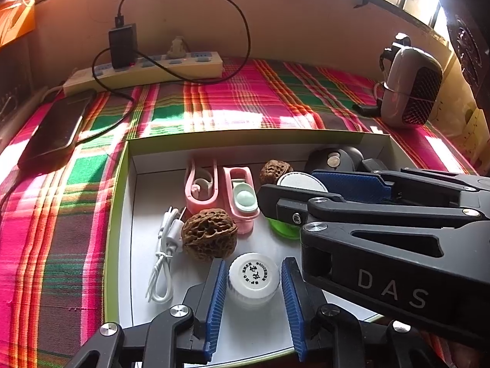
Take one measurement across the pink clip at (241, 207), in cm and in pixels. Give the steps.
Real size ≈ 4.5 cm
Endpoints: (233, 167), (247, 233)
Size in pixels = √((247 - 233)² + (233 - 167)²) = 67 px
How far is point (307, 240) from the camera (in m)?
0.07
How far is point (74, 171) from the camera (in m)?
0.17
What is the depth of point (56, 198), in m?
0.15
